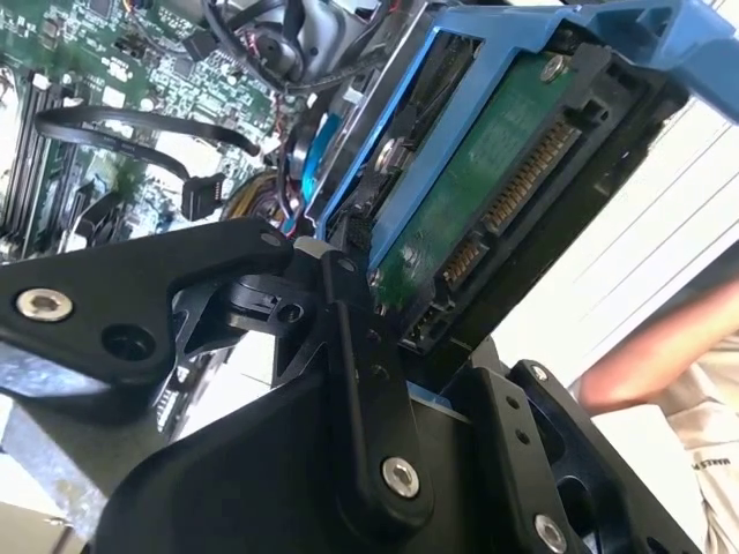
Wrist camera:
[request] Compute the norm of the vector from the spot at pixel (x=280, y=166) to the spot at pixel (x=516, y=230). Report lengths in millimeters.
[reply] 208
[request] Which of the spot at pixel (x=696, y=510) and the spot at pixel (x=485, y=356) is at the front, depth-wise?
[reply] spot at pixel (x=485, y=356)
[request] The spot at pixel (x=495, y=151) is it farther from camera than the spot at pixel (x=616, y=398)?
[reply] no
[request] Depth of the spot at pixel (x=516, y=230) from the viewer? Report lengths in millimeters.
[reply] 95
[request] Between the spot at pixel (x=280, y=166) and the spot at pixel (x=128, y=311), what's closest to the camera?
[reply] spot at pixel (x=128, y=311)
